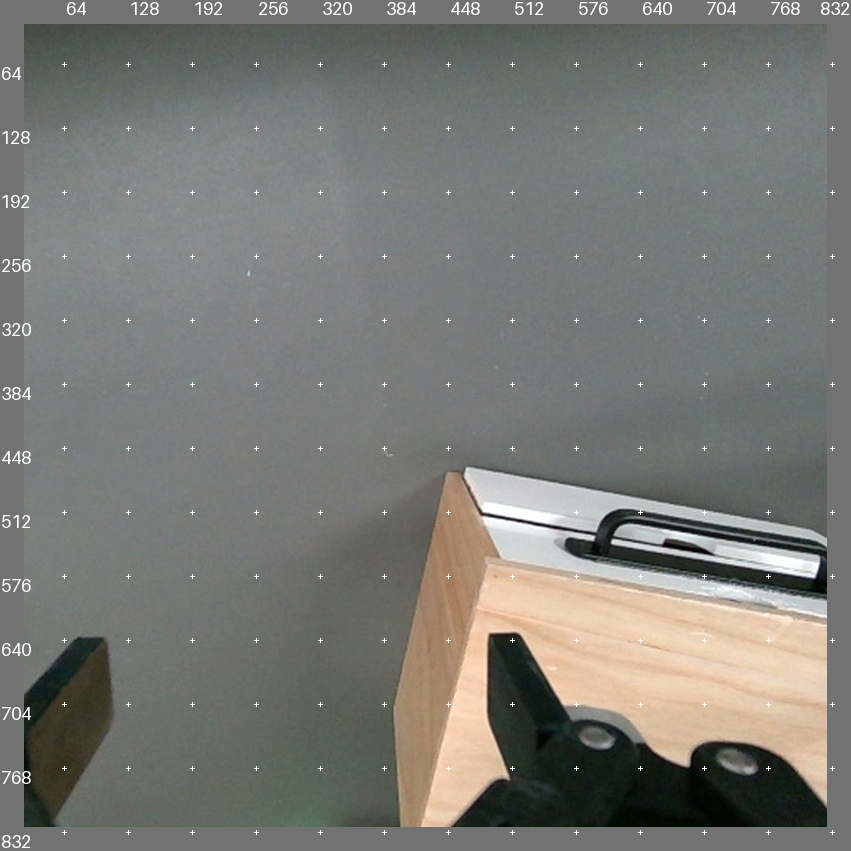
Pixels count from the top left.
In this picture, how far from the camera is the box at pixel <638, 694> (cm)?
40.9cm
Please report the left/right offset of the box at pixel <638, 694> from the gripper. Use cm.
19.9cm to the right
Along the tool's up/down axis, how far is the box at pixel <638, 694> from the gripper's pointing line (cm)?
12.5cm down
